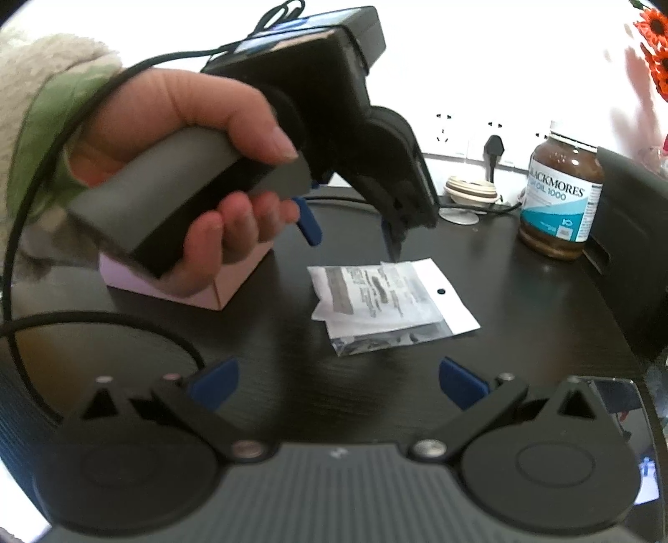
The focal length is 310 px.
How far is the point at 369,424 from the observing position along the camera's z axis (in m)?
0.16

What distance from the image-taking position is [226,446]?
5.6 cm

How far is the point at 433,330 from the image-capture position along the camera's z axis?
0.23 metres

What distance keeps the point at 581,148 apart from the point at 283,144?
1.106ft

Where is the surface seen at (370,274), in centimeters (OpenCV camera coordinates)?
(3.0, -1.0, 28.0)

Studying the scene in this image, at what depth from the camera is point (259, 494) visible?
42mm

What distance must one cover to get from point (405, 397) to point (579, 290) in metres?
0.24

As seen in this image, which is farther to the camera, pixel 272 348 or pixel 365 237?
pixel 365 237

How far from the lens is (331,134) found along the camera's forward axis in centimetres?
14.5

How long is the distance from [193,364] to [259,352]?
0.163 ft

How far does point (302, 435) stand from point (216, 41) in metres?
0.62

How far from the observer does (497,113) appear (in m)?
0.39

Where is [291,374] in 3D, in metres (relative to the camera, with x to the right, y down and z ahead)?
(-0.030, 0.058, 0.195)

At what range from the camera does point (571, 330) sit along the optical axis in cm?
21.4

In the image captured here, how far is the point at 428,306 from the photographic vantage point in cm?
24.6

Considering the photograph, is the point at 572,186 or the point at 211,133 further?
the point at 572,186

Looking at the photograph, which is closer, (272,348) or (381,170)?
(381,170)

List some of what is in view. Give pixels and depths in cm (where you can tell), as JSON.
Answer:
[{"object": "clear plastic packet", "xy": [388, 301]}, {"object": "black desk", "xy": [522, 301], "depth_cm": 25.0}]
